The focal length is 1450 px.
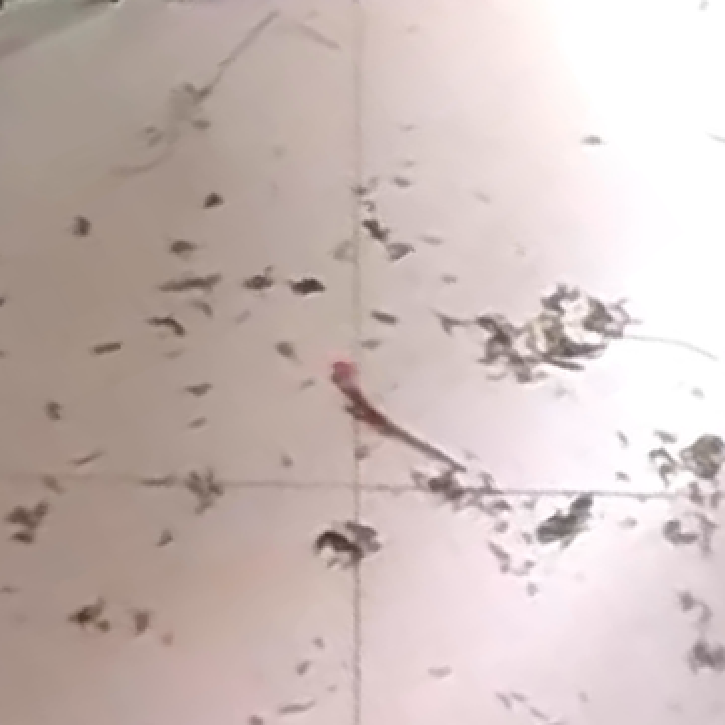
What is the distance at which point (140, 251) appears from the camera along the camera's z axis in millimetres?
1398

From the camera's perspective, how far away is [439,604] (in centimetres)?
119.4

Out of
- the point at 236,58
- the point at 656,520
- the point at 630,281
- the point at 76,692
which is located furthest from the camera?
the point at 236,58

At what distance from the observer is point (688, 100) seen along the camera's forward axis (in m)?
1.567

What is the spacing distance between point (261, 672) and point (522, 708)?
0.657ft

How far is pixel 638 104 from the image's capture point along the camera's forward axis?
61.56 inches

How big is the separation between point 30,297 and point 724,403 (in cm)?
64.5

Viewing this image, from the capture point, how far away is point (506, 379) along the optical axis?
4.397ft

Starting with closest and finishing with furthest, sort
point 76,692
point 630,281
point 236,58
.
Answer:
point 76,692, point 630,281, point 236,58

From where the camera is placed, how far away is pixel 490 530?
1237mm

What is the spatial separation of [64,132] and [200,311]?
0.901ft

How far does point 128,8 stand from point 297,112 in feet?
0.852

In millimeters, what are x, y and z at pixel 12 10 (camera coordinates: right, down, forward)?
(-380, -383, 1542)

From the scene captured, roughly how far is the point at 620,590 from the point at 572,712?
12.2 cm

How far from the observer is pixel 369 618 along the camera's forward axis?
118.1 centimetres

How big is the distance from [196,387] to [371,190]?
29.7 centimetres

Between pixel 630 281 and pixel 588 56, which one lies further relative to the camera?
pixel 588 56

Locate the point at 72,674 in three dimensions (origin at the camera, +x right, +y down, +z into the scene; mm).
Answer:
(-227, 243, 1144)

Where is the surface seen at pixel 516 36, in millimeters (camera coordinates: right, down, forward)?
(173, -364, 1623)

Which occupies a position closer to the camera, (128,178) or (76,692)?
(76,692)

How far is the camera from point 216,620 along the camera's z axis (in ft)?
3.847

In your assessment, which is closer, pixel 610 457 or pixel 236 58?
pixel 610 457

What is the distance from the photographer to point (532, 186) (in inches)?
58.94
